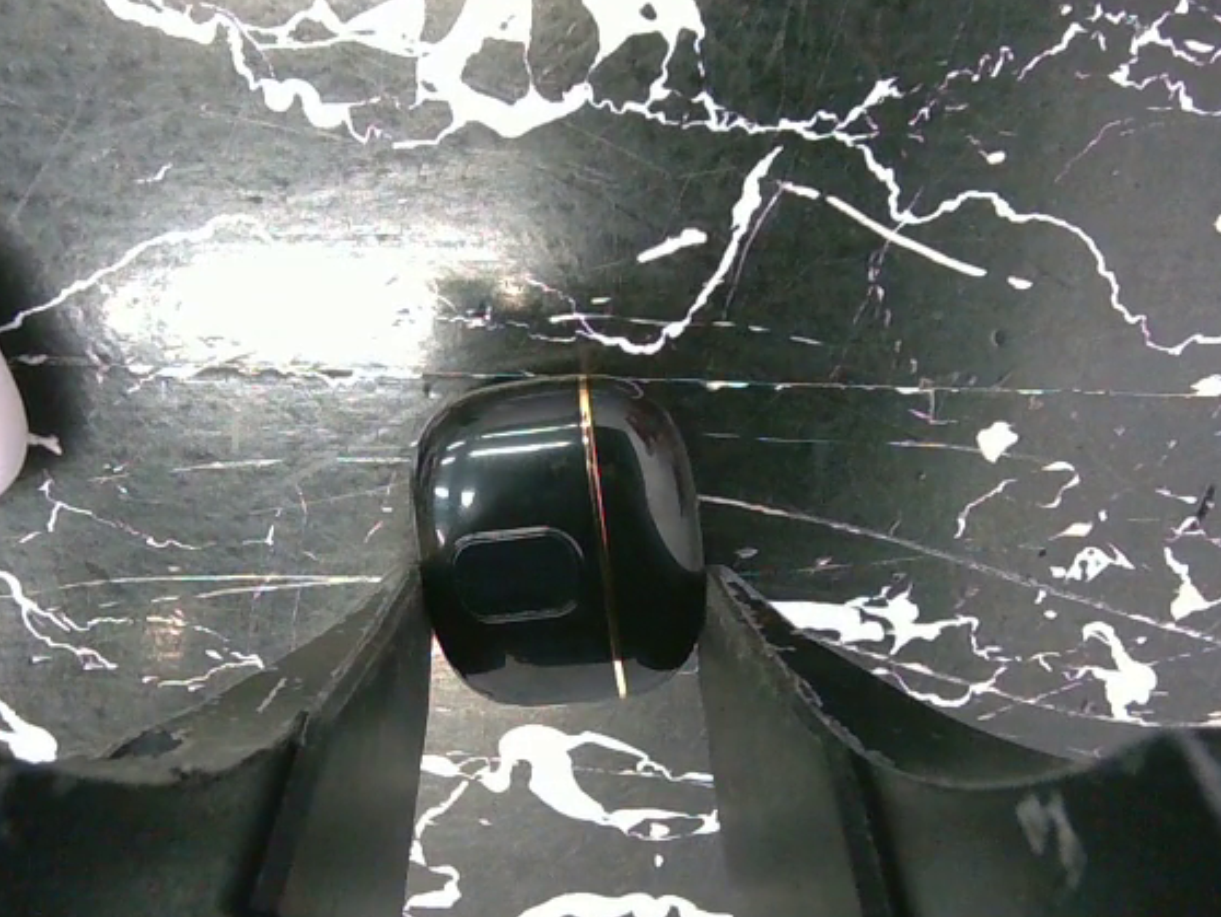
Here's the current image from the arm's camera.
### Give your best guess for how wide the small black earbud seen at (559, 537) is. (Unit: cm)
The small black earbud seen at (559, 537): about 4.2 cm.

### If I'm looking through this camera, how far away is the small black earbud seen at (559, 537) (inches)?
I'd estimate 5.0 in.

